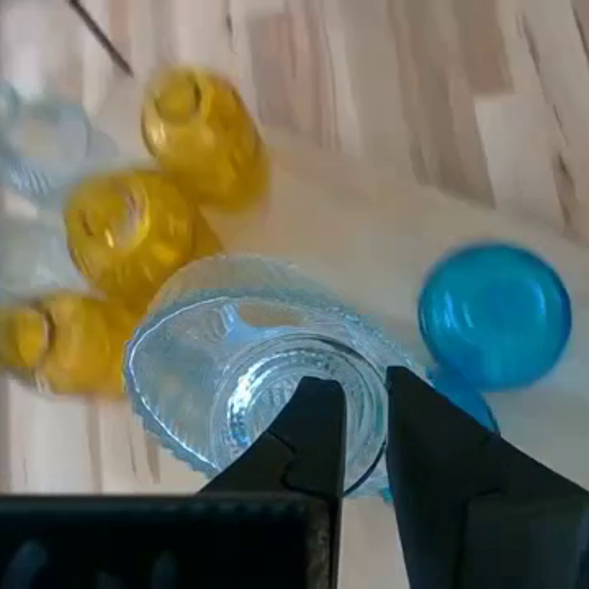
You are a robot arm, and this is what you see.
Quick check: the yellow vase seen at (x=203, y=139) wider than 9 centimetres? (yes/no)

No.

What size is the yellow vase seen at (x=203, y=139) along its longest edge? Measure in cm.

Around 9.2 centimetres.

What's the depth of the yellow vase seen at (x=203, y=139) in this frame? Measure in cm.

Around 27.8 centimetres.

